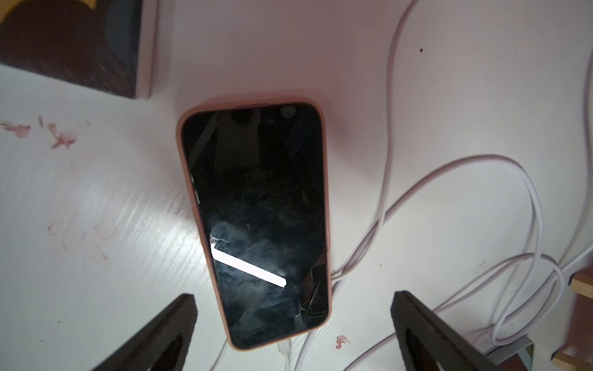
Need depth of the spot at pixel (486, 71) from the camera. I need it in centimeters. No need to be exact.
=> 14 centimeters from the camera.
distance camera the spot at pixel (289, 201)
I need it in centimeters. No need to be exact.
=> The depth is 12 centimeters.
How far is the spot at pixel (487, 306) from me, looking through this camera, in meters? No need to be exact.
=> Close to 0.23 meters.
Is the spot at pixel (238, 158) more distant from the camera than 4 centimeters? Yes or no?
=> Yes.
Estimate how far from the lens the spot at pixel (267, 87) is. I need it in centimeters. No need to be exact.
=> 11 centimeters, roughly.
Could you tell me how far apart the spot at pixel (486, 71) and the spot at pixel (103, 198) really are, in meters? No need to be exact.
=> My estimate is 0.25 meters.
